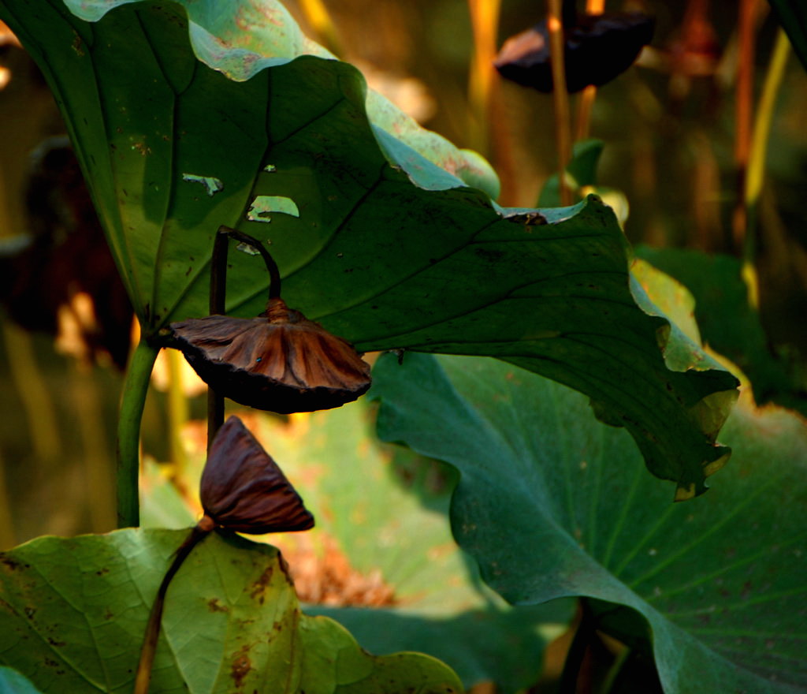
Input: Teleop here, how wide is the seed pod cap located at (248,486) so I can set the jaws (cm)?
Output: 5.7 centimetres.
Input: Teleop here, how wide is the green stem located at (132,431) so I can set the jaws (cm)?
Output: 1.2 centimetres.
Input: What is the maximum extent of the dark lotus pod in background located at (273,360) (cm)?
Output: 9.7 centimetres.
